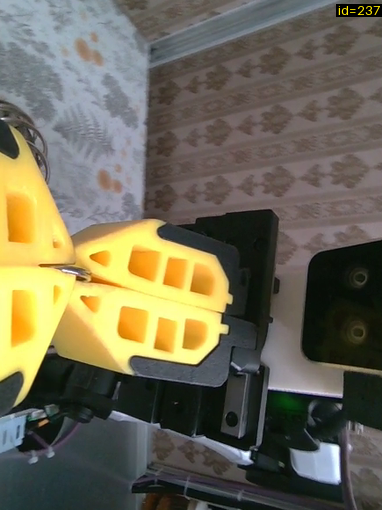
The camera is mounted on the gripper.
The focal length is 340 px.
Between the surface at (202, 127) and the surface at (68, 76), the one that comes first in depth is the surface at (68, 76).
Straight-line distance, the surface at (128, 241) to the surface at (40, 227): 0.038 metres.
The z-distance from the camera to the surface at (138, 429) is 0.720 metres.
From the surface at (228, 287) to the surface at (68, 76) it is 0.608 metres.
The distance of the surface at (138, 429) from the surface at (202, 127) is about 0.697 metres.
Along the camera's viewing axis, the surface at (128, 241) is 0.107 metres out.
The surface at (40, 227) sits 0.071 metres from the camera.
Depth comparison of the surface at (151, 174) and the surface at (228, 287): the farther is the surface at (151, 174).
